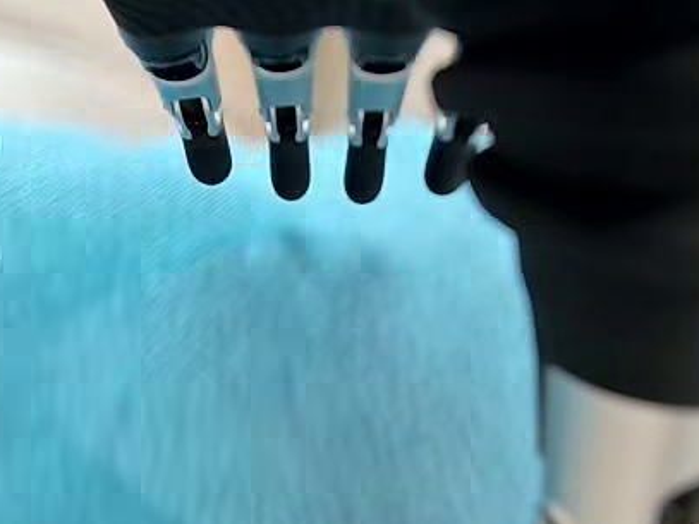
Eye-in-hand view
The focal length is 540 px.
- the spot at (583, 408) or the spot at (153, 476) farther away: The spot at (153, 476).
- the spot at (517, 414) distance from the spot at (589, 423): 0.091 meters.
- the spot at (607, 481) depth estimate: 0.059 meters.
